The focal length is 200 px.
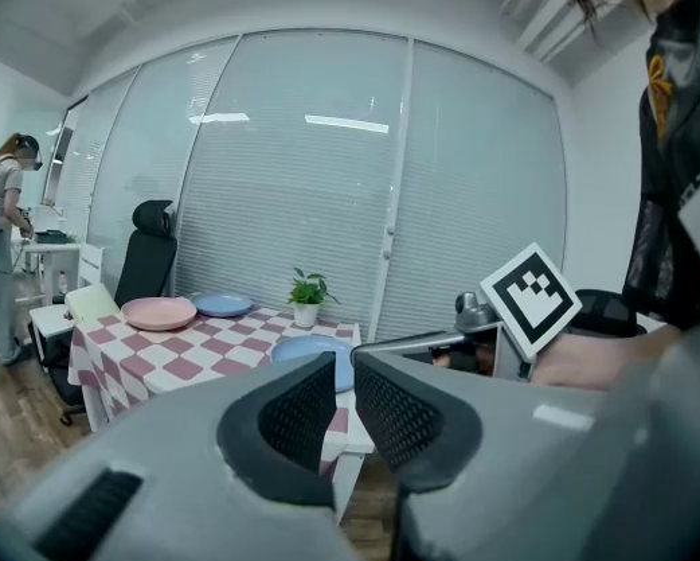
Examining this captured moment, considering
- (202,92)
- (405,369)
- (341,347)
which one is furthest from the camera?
(202,92)

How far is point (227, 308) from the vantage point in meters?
0.760

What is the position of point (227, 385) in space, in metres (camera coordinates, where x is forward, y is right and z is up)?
(0.067, -0.046, -0.041)

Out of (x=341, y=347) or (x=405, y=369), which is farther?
(x=341, y=347)

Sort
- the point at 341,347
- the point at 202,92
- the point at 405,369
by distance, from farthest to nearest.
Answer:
the point at 202,92 > the point at 341,347 > the point at 405,369

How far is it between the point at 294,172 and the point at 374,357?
0.939 meters

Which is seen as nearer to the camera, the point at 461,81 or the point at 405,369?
the point at 405,369

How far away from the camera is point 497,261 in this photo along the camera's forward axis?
2.898 feet

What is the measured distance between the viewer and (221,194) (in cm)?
84.5

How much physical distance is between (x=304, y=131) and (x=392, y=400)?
42.03 inches

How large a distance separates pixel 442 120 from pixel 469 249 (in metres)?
0.668

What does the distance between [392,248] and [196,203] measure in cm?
101.5

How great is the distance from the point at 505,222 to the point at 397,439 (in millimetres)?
1151

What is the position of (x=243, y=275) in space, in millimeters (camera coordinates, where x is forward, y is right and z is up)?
(905, -507, 18)

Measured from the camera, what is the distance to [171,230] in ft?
2.747

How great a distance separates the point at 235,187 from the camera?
0.840 m

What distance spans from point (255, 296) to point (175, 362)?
1.820 ft

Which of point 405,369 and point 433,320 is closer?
point 405,369

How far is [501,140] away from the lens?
0.792m

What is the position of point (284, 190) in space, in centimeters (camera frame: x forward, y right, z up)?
(84.4, -30.3, 40.9)

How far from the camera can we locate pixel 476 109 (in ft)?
2.517

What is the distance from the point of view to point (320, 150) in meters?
0.813

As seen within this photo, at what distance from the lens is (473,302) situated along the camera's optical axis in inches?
7.26
